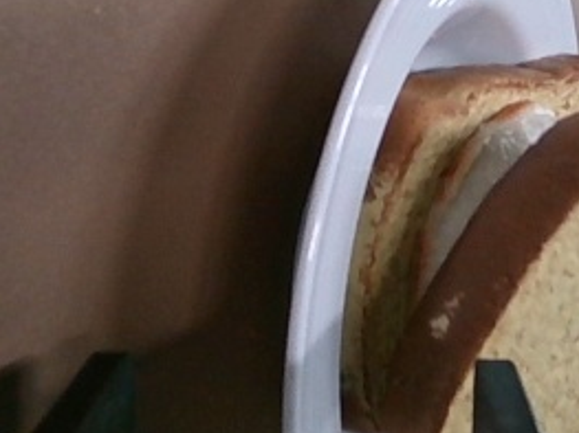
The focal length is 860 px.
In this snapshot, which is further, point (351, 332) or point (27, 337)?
point (351, 332)

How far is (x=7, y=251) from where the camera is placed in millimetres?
149

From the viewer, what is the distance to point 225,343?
20.6 cm

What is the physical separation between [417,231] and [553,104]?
8.2 centimetres

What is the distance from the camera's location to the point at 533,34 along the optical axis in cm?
28.4

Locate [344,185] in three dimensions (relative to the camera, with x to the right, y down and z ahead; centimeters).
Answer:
(1.2, -0.7, 17.7)

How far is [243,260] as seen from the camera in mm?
207

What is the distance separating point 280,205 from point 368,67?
2.15 inches

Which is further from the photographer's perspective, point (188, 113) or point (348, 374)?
point (348, 374)

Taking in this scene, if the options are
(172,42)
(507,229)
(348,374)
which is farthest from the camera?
(348,374)

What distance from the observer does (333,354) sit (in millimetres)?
188

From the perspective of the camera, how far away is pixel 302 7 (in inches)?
8.30

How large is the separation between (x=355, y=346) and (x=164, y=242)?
5.9cm

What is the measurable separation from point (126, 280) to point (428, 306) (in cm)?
7.1

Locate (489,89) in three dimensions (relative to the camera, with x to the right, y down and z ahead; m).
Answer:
(0.058, -0.037, 0.240)

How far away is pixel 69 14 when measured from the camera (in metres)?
0.150

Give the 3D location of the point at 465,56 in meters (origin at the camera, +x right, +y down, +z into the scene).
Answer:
(0.055, -0.050, 0.260)

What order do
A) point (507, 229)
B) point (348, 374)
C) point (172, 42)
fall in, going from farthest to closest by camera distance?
point (348, 374) → point (507, 229) → point (172, 42)

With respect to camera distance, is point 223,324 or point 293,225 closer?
point 223,324

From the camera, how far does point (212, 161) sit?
0.627ft

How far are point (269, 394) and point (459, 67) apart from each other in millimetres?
109

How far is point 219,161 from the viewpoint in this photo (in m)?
0.193

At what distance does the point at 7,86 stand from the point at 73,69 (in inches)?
0.57
